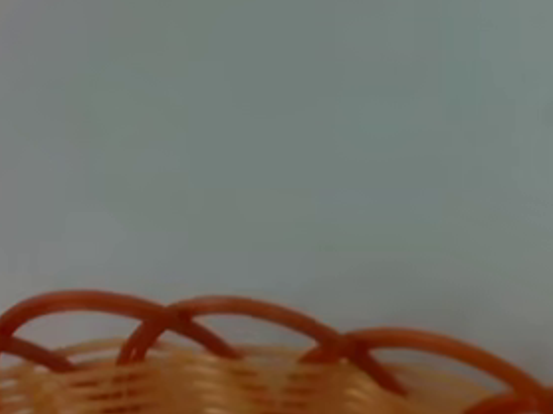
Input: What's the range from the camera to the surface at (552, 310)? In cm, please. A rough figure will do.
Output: About 23 centimeters.
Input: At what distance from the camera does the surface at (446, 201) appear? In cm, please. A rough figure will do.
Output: About 24 centimeters.
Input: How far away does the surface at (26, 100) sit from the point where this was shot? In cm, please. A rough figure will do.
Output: About 28 centimeters.
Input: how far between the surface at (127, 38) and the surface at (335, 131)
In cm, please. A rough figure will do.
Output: About 6 centimeters.
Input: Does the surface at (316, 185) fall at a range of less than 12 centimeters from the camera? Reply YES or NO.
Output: NO.
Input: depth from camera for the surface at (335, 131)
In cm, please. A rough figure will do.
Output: About 25 centimeters.
